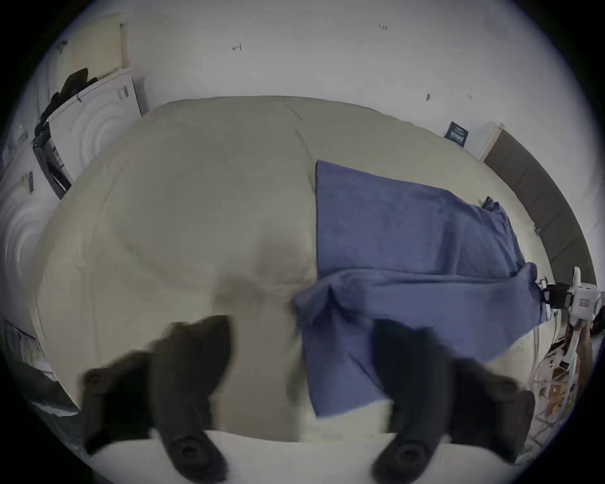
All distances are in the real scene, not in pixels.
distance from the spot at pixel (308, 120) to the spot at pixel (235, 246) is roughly 425 millimeters
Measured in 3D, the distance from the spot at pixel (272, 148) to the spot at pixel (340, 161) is 130 millimeters.
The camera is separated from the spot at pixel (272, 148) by 309 millimeters.
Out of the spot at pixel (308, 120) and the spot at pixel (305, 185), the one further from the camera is the spot at pixel (308, 120).
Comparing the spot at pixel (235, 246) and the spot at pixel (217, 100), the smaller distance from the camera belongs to the spot at pixel (235, 246).
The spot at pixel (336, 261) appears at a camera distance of 192 millimeters.
